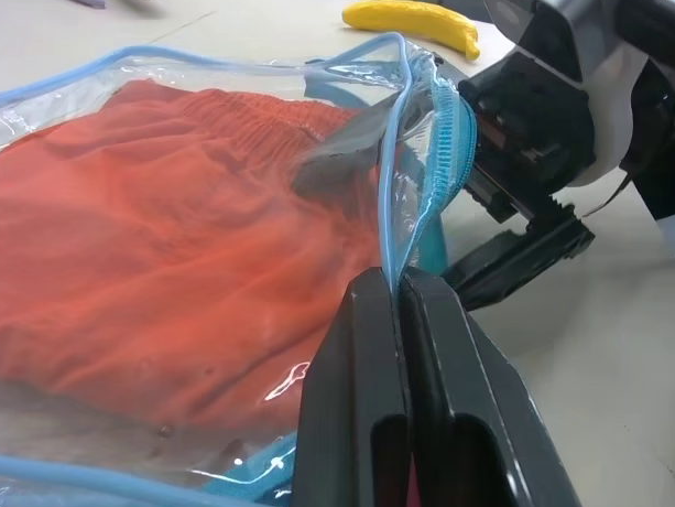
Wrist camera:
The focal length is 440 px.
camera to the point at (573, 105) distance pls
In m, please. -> Approximately 0.150 meters
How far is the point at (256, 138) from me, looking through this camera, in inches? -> Approximately 7.0 inches
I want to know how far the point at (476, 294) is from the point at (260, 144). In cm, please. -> Approximately 10.1 centimeters
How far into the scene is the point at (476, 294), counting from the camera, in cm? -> Approximately 14.8 centimeters
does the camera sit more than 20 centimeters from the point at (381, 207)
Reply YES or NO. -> NO
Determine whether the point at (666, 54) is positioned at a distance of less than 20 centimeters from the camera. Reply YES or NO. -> YES
